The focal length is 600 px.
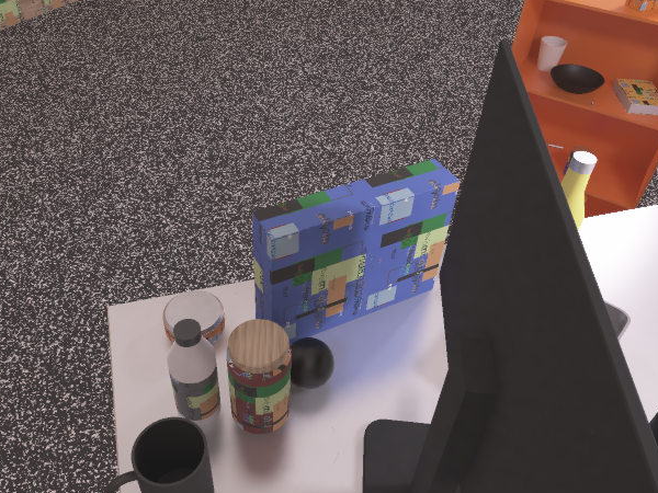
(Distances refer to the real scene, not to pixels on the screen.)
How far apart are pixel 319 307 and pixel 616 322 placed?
0.418 m

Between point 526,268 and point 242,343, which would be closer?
point 526,268

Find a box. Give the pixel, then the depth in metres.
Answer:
(351,248), 0.773 metres

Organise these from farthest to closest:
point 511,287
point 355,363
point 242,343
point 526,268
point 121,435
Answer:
point 355,363 → point 121,435 → point 242,343 → point 511,287 → point 526,268

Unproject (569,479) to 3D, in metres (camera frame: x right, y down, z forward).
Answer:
(0.130, 0.126, 0.332)

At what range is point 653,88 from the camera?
6.816 ft

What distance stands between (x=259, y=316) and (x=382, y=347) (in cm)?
17.9

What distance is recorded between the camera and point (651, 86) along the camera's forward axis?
208.9cm

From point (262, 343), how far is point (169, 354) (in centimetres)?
10.9

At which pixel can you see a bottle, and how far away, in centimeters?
[193, 374], 66.7 centimeters

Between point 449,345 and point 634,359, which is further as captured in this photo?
point 634,359

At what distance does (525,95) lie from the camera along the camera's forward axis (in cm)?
49.0

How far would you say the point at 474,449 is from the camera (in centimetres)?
53.4

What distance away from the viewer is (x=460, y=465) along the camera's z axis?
0.548 meters

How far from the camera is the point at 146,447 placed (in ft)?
2.061

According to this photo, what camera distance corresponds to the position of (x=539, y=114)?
241.1 centimetres

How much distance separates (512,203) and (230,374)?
0.367 m

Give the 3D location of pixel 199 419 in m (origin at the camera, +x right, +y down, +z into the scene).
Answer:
(-0.159, 0.211, 0.729)

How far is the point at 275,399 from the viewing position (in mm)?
693

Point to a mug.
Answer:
(166, 463)
